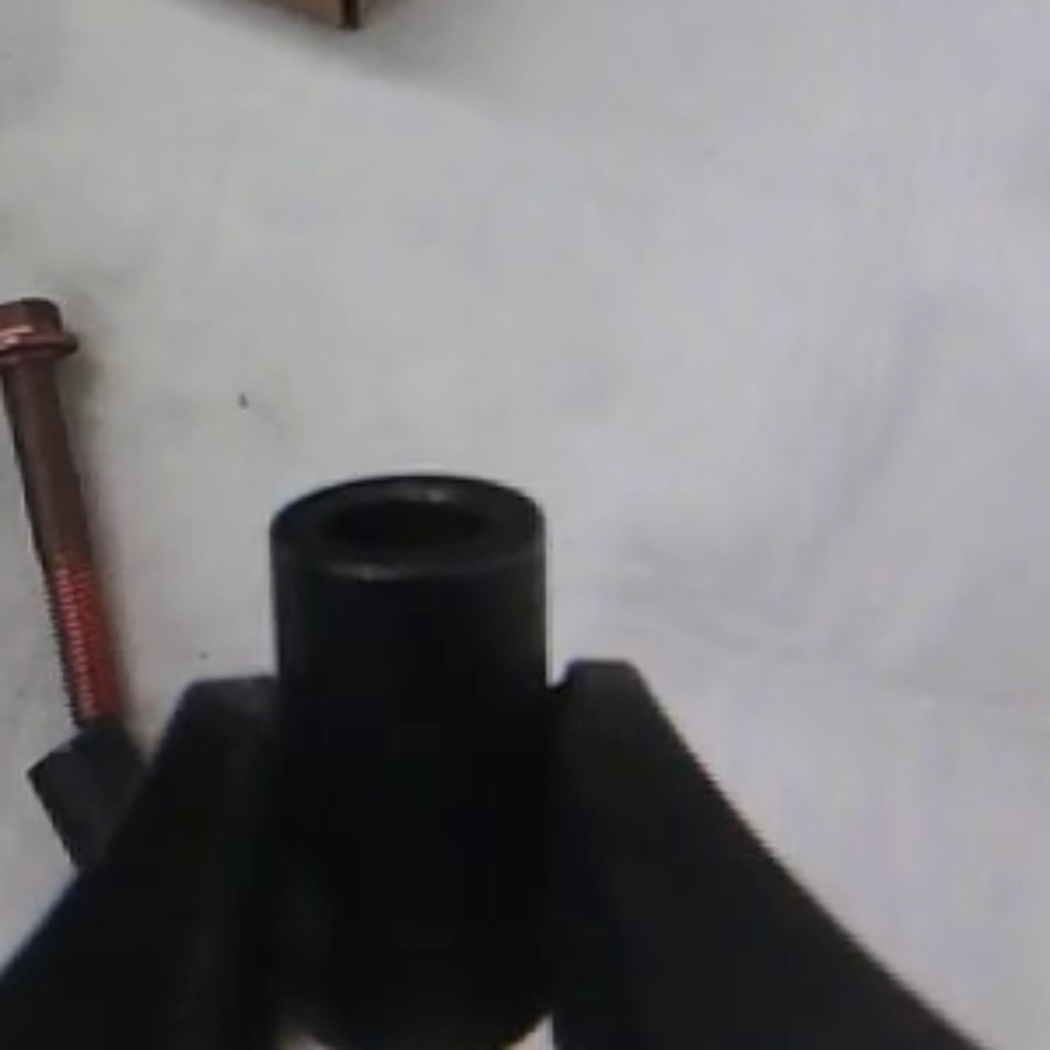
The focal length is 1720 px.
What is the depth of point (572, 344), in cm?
31.8
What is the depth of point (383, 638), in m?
0.100
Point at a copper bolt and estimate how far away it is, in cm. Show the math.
Pixel: (22, 341)
Endpoints: (13, 301), (68, 696)
Apparent span = √((68 − 13)² + (696 − 301)²) = 399 px
True span ≈ 7.0 cm
Depth = focal length × true span / apparent span = 1720 × 7.0 / 399 = 30.2 cm
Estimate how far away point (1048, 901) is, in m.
0.289
